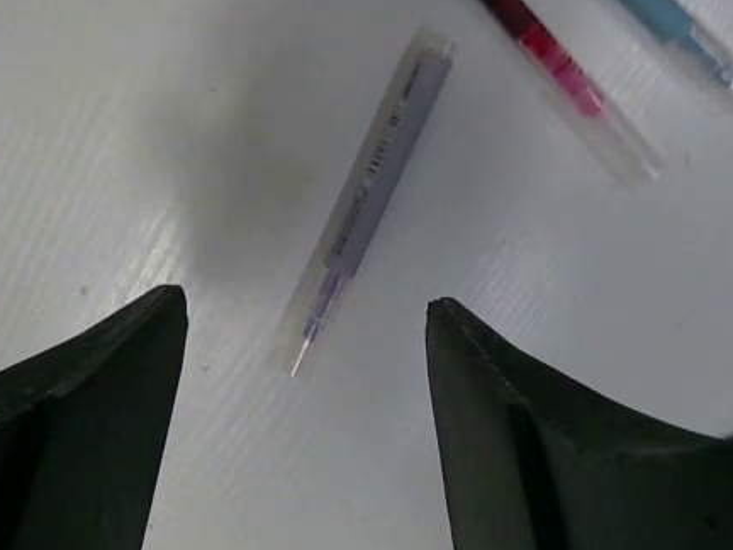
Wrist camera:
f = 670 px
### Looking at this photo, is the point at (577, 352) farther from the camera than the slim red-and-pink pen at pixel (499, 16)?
yes

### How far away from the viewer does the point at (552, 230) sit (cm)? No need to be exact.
~23 centimetres

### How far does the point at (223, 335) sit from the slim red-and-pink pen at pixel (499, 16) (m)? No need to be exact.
~0.14 metres

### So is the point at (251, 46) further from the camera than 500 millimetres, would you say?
no

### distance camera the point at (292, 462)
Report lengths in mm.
~242 millimetres

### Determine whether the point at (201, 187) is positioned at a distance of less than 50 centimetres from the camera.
yes

